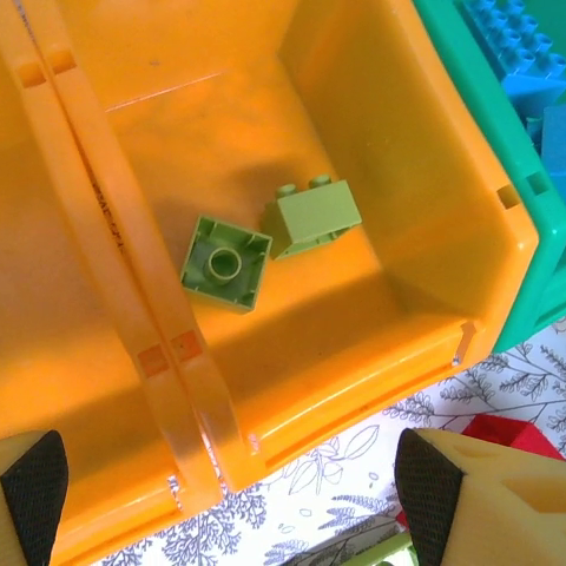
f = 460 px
Input: Are my fingertips within 57 millimeters of the tilted brick @ (x=313, y=216)?
Output: No.
Input: Aligning with the green bin @ (x=478, y=106). Lateral correction? Vertical correction in mm? Reply in plain English.
Output: I'd say 82 millimeters right and 59 millimeters up.
Input: From fingertips to the upturned brick @ (x=225, y=262), what's the distance in mm? Reply in plain English.
Output: 101 millimeters away.
Input: Where along the depth axis is the green bin @ (x=478, y=106), counting from the camera in mm? Reply in plain English.
Output: I'd estimate 149 millimeters.
